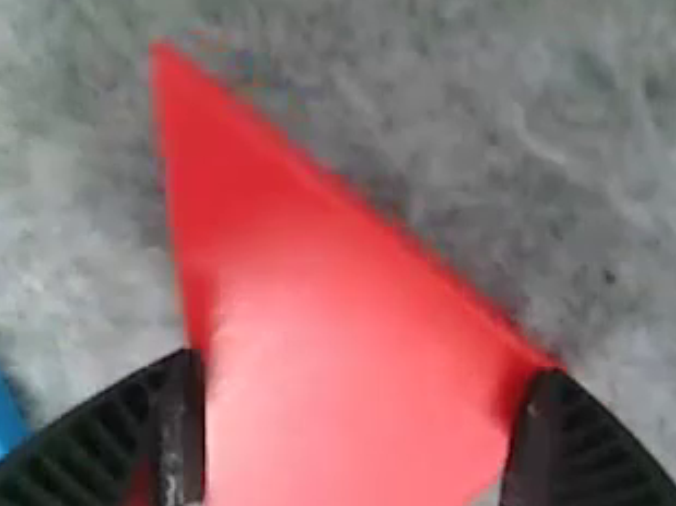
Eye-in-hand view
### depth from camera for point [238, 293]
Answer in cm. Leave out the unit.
12

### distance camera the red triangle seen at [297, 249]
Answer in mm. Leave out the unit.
120

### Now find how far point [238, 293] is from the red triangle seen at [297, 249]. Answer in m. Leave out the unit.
0.01

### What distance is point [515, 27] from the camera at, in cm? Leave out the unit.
12

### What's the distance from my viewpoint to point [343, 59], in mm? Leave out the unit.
119

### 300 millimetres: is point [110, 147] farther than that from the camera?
no

